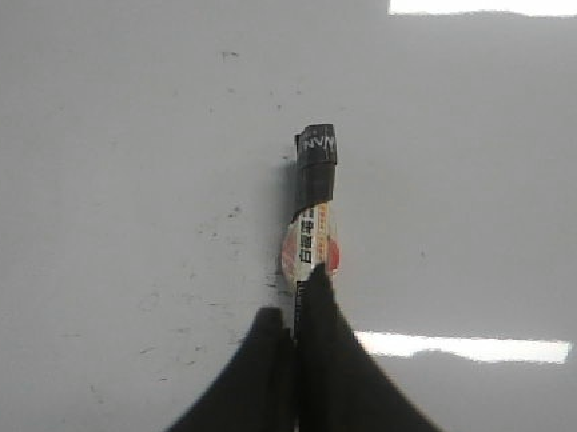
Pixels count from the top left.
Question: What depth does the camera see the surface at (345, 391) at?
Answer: Close to 8.8 cm.

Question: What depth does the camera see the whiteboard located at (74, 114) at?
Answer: Close to 36.6 cm.

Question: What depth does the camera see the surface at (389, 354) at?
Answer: Close to 33.3 cm.

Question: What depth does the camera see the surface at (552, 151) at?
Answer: Close to 35.7 cm.

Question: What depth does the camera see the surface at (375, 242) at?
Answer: Close to 34.7 cm.

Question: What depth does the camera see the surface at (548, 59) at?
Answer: Close to 36.8 cm.

